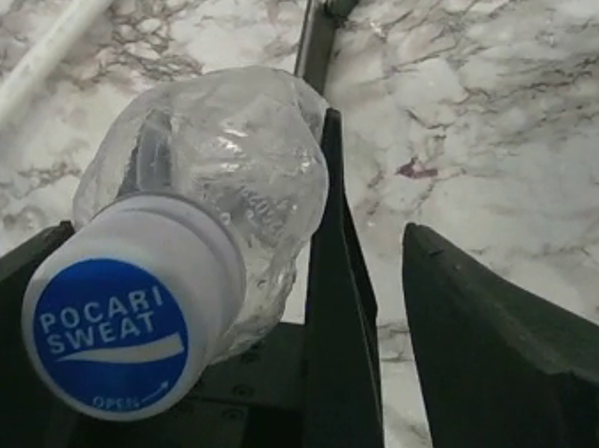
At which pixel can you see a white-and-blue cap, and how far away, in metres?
[121,326], 0.102 metres

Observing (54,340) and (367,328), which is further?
(367,328)

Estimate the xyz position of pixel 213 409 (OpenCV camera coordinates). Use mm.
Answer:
(-24, 52, 199)

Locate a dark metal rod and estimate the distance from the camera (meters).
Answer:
(314, 29), 0.413 meters

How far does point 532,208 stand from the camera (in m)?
0.397

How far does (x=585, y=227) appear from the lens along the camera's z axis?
15.09 inches

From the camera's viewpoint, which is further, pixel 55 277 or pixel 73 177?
pixel 73 177

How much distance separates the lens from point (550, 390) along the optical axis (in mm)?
77

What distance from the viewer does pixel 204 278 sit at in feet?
0.342

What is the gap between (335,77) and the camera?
0.444m

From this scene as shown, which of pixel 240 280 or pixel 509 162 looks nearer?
pixel 240 280

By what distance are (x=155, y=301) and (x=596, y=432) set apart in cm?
5.8

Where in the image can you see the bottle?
(227, 158)

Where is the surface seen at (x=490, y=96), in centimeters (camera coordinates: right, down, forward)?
(10.7, -7.2, 39.1)

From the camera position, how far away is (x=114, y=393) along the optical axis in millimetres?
106

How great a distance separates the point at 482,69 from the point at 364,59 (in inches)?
3.00

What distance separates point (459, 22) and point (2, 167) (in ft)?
1.688

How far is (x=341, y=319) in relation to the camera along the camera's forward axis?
192 mm

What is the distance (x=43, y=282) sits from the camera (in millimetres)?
103

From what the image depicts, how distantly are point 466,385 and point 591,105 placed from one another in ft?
0.969
